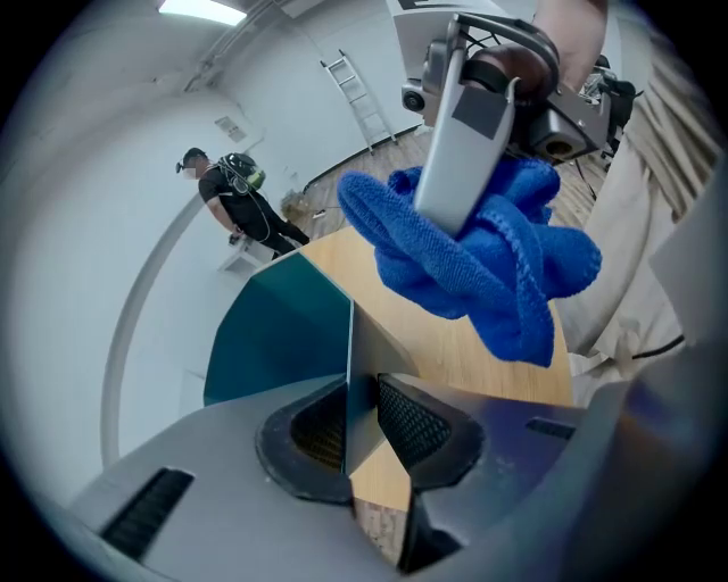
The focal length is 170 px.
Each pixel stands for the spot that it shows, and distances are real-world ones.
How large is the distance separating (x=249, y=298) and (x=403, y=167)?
272.6cm

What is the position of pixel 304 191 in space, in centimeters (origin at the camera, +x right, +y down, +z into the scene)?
(-138.7, -225.3, 347.4)

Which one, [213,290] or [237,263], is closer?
[213,290]

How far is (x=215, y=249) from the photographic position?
1.716 m

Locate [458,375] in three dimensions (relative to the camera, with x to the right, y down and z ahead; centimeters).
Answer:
(18.3, 16.8, 29.4)

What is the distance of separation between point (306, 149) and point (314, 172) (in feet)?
1.749

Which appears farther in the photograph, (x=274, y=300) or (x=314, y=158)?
(x=314, y=158)

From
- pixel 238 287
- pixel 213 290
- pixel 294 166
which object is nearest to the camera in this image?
pixel 213 290

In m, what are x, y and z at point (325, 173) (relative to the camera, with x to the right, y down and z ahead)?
(-0.884, -2.628, 3.367)

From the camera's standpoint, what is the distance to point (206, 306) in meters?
1.513

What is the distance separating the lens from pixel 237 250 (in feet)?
4.946

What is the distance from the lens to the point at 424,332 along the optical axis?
36.2 centimetres

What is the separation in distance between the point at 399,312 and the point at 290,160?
13.857ft

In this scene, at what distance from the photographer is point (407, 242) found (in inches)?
3.47

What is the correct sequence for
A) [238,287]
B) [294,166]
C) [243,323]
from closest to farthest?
[243,323] → [238,287] → [294,166]

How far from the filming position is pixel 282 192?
114.63 inches

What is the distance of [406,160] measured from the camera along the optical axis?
7.157 ft

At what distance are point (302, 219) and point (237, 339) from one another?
312.6cm

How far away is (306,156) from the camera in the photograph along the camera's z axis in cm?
298.6

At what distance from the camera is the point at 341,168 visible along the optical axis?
3.139 metres

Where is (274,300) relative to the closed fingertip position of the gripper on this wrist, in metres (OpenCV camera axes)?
(-0.117, -0.041, 0.083)

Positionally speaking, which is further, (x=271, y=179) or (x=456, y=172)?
(x=271, y=179)

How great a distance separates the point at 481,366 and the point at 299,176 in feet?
14.701

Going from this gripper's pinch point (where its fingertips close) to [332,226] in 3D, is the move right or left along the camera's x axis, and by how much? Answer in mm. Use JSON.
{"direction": "left", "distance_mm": 452}

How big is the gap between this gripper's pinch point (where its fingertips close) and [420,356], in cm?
27.3

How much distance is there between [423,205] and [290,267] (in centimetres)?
14.4

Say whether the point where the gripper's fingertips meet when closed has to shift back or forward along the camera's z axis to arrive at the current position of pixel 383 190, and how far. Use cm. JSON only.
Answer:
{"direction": "back", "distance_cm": 2.3}
